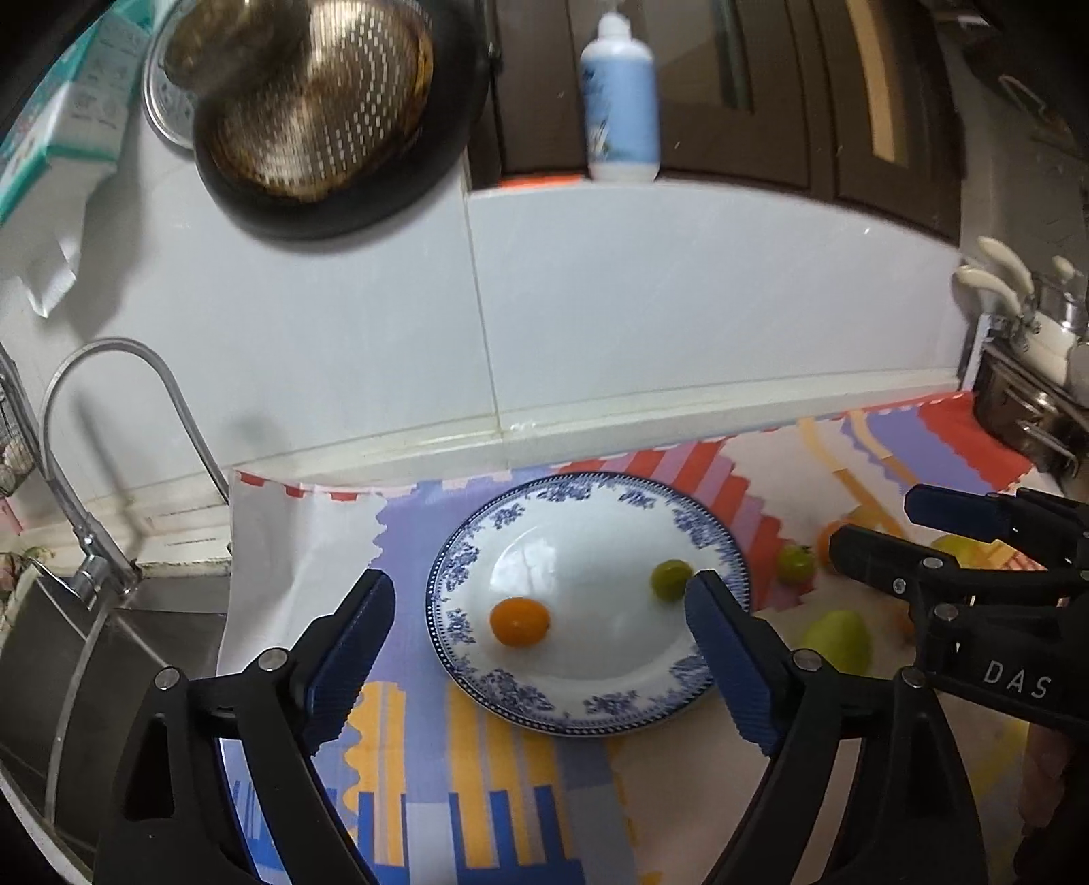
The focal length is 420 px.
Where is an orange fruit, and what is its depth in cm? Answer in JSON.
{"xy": [519, 622], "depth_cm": 22.9}
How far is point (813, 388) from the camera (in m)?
0.38
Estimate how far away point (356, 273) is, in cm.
27.1
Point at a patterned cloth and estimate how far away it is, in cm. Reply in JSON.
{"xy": [444, 794], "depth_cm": 16.6}
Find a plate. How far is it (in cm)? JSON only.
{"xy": [572, 542], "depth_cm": 30.6}
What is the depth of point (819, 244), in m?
0.29
